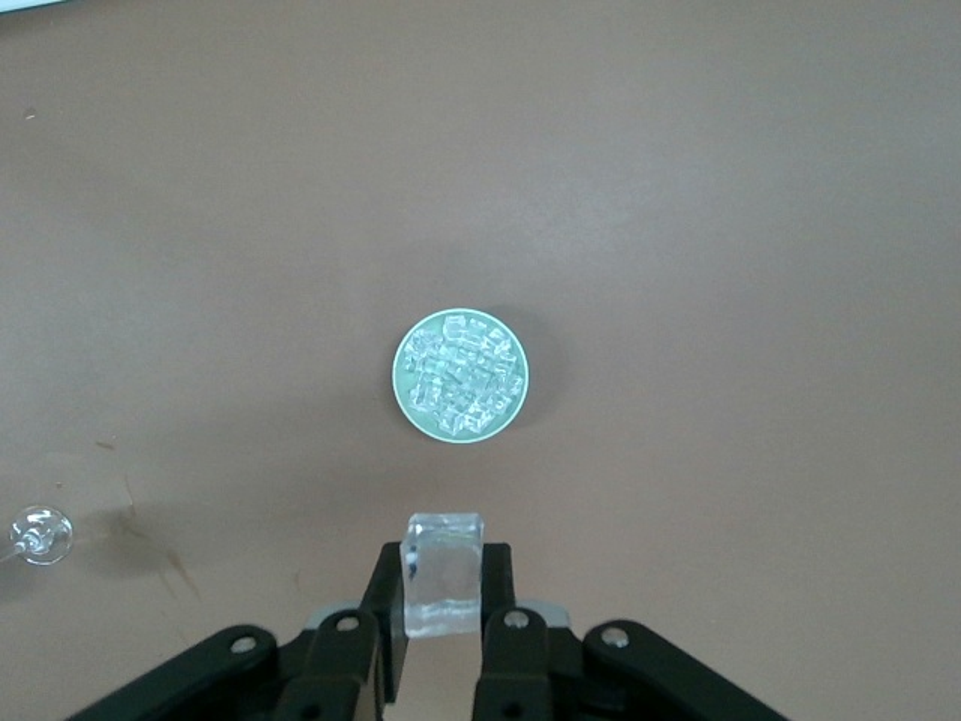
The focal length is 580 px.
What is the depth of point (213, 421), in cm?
63.6
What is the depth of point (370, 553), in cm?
65.2
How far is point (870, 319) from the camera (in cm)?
61.1
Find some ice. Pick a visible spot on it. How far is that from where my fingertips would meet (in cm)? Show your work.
Where the fingertips would meet: at (445, 574), depth ≈ 16.4 cm
Ice: at (442, 547), depth ≈ 15.2 cm
Ahead = object depth - fingertip depth = 15.2 - 16.4 = -1.2 cm
Right of the fingertips ≈ 0.0 cm
Down from the fingertips ≈ -1.2 cm
Distance = √(ahead² + right² + down²) = √((-1.2)² + 0.0² + (-1.2)²) = 1.7 cm
